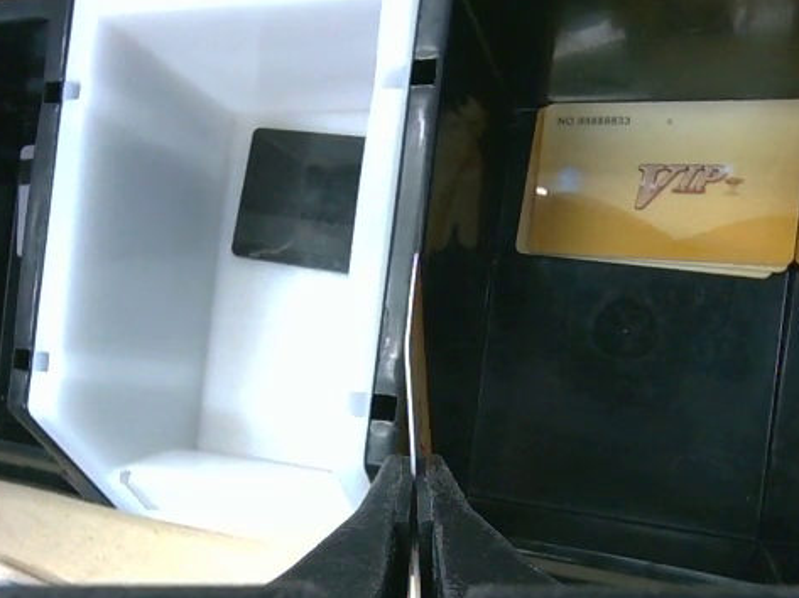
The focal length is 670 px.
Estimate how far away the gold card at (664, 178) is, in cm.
22.8
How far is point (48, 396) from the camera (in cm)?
21.3
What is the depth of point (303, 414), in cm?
26.9
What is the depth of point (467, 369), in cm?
22.7
